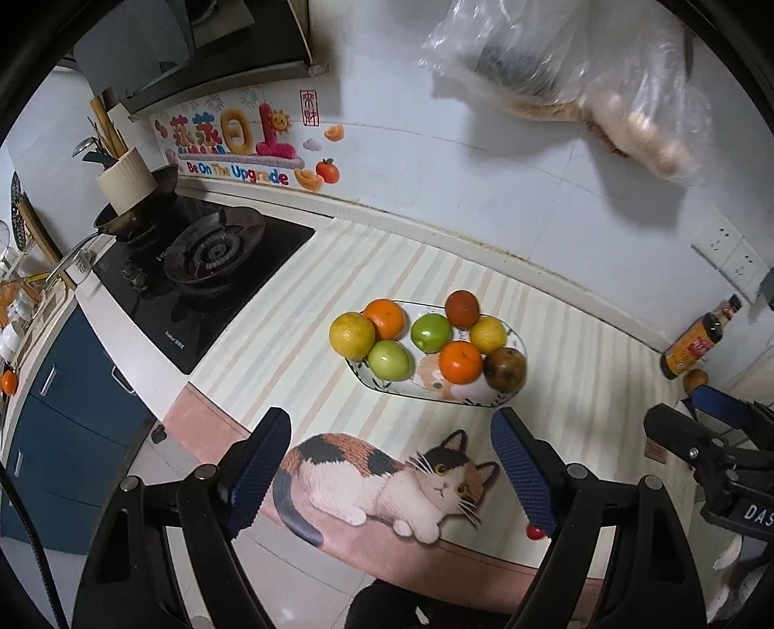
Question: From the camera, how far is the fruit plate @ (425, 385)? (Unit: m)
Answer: Around 0.419m.

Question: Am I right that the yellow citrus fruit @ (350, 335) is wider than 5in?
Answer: No.

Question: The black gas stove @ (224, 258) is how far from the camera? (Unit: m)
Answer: It's 0.537m away.

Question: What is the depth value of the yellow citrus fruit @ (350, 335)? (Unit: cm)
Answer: Approximately 38.0cm.

